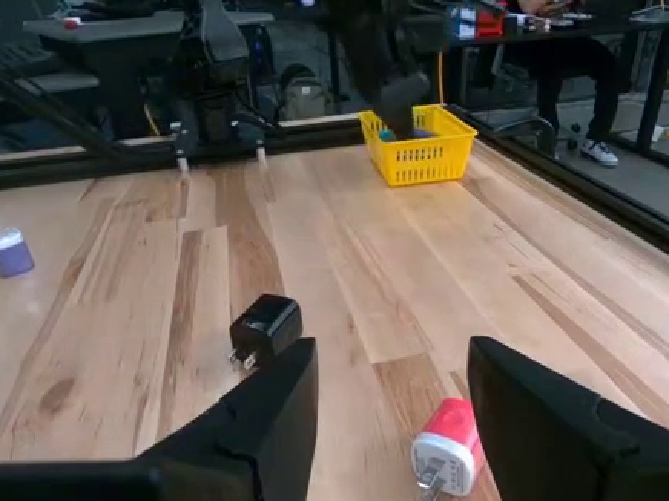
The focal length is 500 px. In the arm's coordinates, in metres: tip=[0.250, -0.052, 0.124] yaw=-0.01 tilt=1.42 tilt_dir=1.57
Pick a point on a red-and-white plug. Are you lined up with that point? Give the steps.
Red-and-white plug: pixel (445, 452)
Going straight down, the gripper lands: below the image
Offset right in the image ≈ 0.022 m
Offset up in the image ≈ 0.066 m
Image right, in the arm's axes = (cos(yaw), sin(yaw)) = (cos(-0.01), sin(-0.01)) = (1.000, -0.010)
Image up, in the arm's axes = (-sin(yaw), cos(yaw)) = (0.010, 1.000)
Move = offset right · image right + offset up · image up = 0.022 · (1.000, -0.010) + 0.066 · (0.010, 1.000) = (0.023, 0.066) m
New position = tip + move = (0.250, -0.052) + (0.023, 0.066) = (0.273, 0.014) m
Length of the move = √(0.023² + 0.066²) = 0.070 m
Lined up (within 0.02 m)? 0.070 ≥ 0.02, so no
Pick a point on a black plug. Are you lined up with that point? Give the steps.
Black plug: pixel (264, 330)
Going straight down, the gripper lands: below the image
Offset right in the image ≈ -0.074 m
Offset up in the image ≈ 0.165 m
Image right, in the arm's axes = (cos(yaw), sin(yaw)) = (cos(-0.01), sin(-0.01)) = (1.000, -0.010)
Image up, in the arm's axes = (-sin(yaw), cos(yaw)) = (0.010, 1.000)
Move = offset right · image right + offset up · image up = -0.074 · (1.000, -0.010) + 0.165 · (0.010, 1.000) = (-0.072, 0.166) m
New position = tip + move = (0.250, -0.052) + (-0.072, 0.166) = (0.178, 0.114) m
Length of the move = √((-0.072)² + 0.166²) = 0.181 m
Lined up (within 0.02 m)? 0.181 ≥ 0.02, so no
